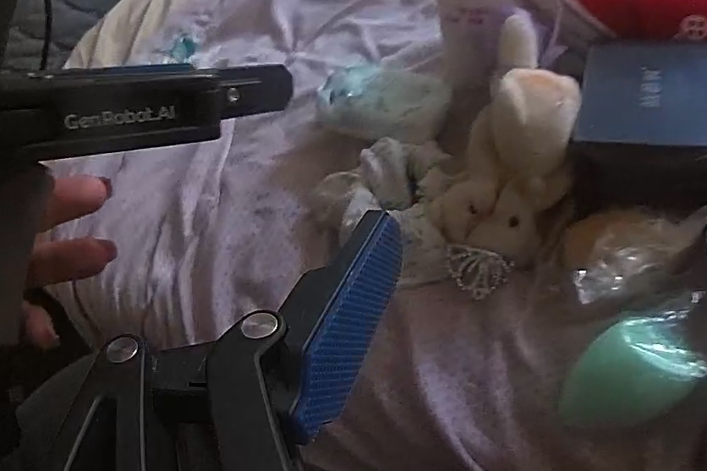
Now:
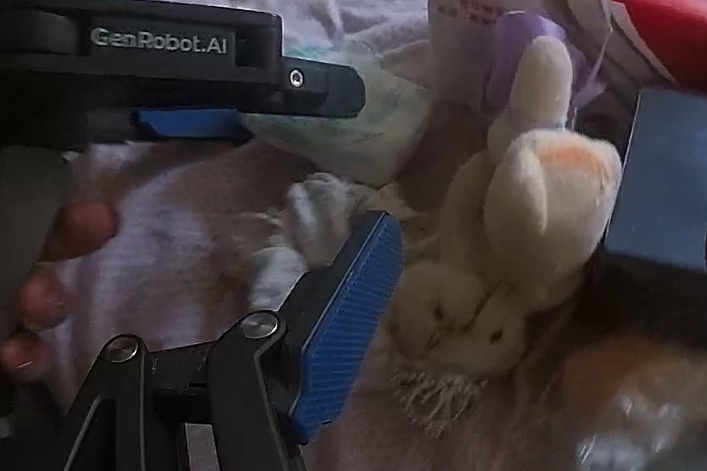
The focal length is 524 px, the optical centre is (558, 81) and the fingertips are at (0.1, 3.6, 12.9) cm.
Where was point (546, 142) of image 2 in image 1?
[519, 73]
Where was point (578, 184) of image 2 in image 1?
[544, 95]
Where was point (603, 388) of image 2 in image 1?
[588, 242]
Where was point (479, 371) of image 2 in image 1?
[507, 253]
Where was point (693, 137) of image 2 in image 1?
[631, 70]
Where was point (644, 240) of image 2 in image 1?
[600, 132]
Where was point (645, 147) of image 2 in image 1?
[596, 79]
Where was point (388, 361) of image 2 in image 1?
[441, 253]
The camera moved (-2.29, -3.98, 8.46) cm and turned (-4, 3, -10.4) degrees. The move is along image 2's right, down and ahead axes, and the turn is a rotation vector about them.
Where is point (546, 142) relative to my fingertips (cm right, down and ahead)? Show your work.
Match in image 1: (519, 73)
Lens distortion: small
Corrected for the turn = (519, 73) rotated by (4, -3, 10.4) degrees = (497, 27)
Disparity in y = 27 − 142 = -115 px
Pixels from centre = 27 − 81 = -54 px
Depth = (focal length × move down − pixels from centre × move ahead) / disparity = (524 × (-3.98) − (-54) × 8.46) / (-115) = (-2085.52 − (-456.84)) / (-115) = -1628.68 / (-115) = 14.2 cm
Right of the camera = (x − centre x) × depth / focal length = (546 − 558) × 14.2 / 524 = -0.3 cm
Down from the camera = (y − centre y) × depth / focal length = (142 − 81) × 14.2 / 524 = 1.7 cm
From the fingertips = (right, down, depth) − fingertips = (-0.3, 1.7, 14.2) − (0.1, 3.6, 12.9) = (-0.4, -1.9, 1.3) cm
Would the fingertips close on that exact spot? no
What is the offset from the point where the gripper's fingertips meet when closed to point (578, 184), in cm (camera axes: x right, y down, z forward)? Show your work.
Match in image 1: (544, 95)
Lens distortion: small
Corrected for the turn = (544, 95) rotated by (4, -3, 10.4) degrees = (518, 53)
Disparity in y = 53 − 184 = -131 px
Pixels from centre = 53 − 81 = -28 px
Depth = (focal length × move down − pixels from centre × move ahead) / disparity = (524 × (-3.98) − (-28) × 8.46) / (-131) = (-2085.52 − (-236.88)) / (-131) = -1848.64 / (-131) = 14.1 cm
Right of the camera = (x − centre x) × depth / focal length = (578 − 558) × 14.1 / 524 = 0.5 cm
Down from the camera = (y − centre y) × depth / focal length = (184 − 81) × 14.1 / 524 = 2.8 cm
From the fingertips = (right, down, depth) − fingertips = (0.5, 2.8, 14.1) − (0.1, 3.6, 12.9) = (0.4, -0.8, 1.2) cm
Would the fingertips close on that exact spot? maybe
